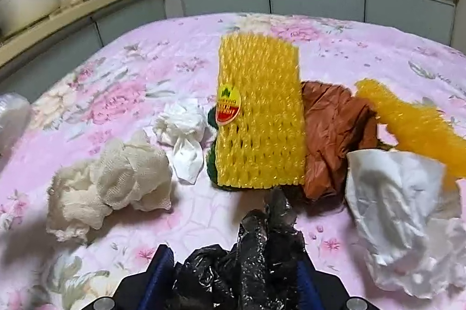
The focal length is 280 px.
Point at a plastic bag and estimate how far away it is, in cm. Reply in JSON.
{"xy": [244, 290], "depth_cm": 9.4}
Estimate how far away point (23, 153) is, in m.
0.251
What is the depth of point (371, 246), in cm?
10.8
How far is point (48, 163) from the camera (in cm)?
22.9
